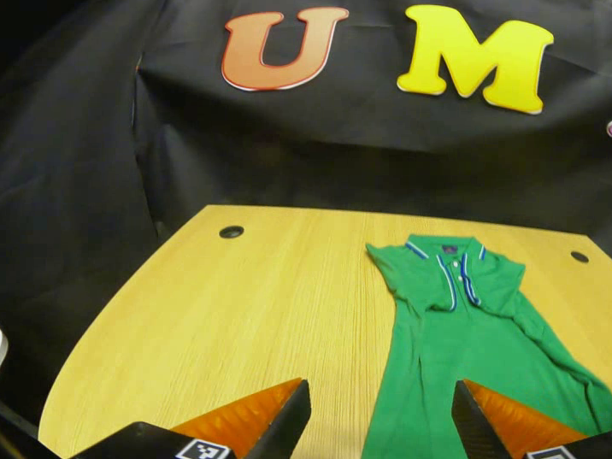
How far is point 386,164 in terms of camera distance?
0.563 metres

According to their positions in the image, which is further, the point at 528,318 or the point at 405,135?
the point at 405,135

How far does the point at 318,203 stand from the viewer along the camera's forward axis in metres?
0.658

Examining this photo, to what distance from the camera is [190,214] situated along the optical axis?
73.9 cm

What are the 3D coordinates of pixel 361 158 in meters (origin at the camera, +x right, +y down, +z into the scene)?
(0.112, -0.177, 0.572)

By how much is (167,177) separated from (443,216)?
2.409ft

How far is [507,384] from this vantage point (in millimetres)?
195

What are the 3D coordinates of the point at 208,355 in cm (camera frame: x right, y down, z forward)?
(-13.5, 16.9, 30.0)

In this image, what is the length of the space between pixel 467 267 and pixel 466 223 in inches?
8.03

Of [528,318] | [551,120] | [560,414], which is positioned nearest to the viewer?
[560,414]

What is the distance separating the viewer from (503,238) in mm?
480

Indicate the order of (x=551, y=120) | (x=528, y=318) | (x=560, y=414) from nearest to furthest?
(x=560, y=414) < (x=528, y=318) < (x=551, y=120)

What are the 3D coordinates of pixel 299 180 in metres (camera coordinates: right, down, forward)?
(-0.019, -0.129, 0.638)

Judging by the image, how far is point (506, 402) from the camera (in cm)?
7.2

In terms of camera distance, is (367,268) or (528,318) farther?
(367,268)

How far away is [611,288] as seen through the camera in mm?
271

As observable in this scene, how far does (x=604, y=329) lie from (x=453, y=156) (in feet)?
1.624

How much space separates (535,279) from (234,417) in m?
0.506

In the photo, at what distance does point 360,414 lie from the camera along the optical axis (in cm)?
21.7

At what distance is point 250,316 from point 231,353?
0.220 ft

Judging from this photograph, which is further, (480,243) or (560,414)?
(480,243)

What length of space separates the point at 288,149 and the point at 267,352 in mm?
474

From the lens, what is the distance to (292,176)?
0.636m
